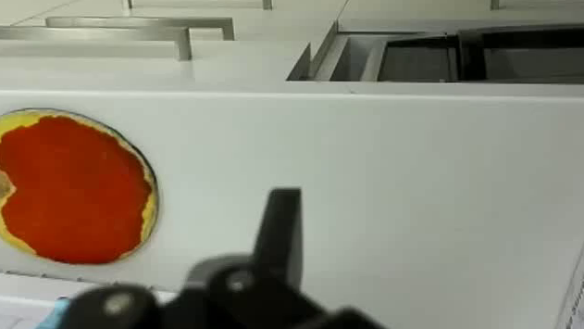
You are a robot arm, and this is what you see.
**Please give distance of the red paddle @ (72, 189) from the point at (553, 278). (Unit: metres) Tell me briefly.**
The estimated distance from the point at (553, 278) to the red paddle @ (72, 189) is 0.44 m.

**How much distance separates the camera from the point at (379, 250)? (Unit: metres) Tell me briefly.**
The depth of the point at (379, 250) is 0.63 m.

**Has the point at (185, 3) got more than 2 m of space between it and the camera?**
No

